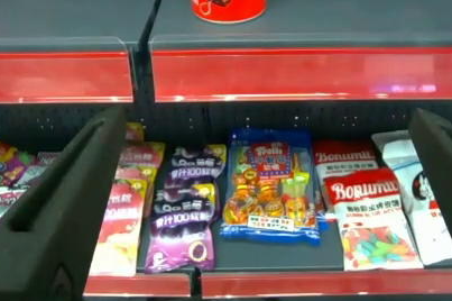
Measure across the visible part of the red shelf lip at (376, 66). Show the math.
True size ≈ 4.7 cm
Endpoints: (376, 47), (377, 98)
Apparent size = √((377 - 376)² + (98 - 47)²) = 51 px
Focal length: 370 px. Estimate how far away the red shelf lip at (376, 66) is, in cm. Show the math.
Depth = focal length · true size / apparent size = 370 · 4.7 / 51 = 34.1 cm
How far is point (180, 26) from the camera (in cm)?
33.2
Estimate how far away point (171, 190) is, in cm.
65.3
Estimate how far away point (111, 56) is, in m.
0.32
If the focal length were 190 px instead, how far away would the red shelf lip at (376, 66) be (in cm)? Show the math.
Depth = focal length · true size / apparent size = 190 · 4.7 / 51 = 17.5 cm
